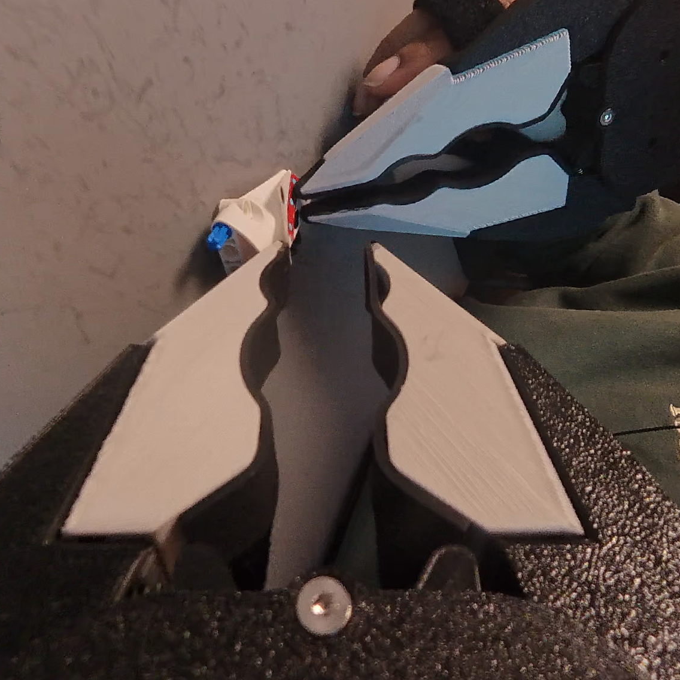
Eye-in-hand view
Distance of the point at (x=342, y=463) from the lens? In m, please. 0.275 meters.
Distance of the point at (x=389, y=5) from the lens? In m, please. 0.209 meters.
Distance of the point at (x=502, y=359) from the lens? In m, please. 0.093 meters.
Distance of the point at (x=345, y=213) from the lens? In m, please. 0.169 meters.
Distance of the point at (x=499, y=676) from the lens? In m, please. 0.050 meters.
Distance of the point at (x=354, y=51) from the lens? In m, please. 0.195 meters.
